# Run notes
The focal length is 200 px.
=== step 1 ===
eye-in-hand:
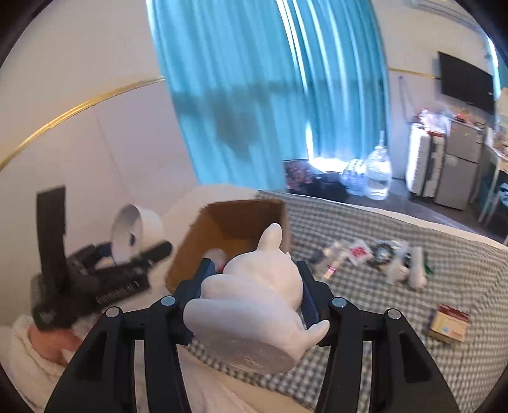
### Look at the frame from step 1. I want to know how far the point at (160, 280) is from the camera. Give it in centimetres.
About 52.7 cm

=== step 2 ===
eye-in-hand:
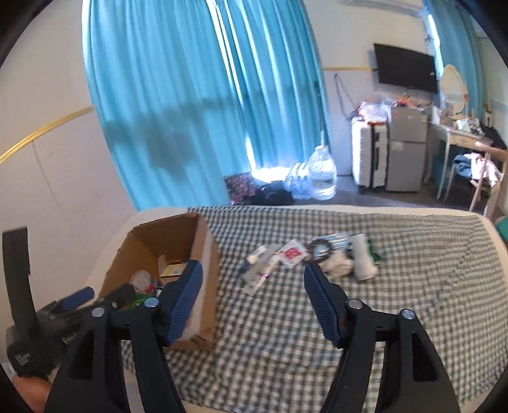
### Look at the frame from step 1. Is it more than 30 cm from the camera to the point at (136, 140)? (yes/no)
Yes

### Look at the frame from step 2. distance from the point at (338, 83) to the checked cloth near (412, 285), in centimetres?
About 186.8 cm

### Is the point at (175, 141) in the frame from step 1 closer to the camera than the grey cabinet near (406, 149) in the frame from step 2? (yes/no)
Yes

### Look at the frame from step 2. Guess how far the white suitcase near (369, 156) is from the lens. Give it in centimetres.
About 141.1 cm

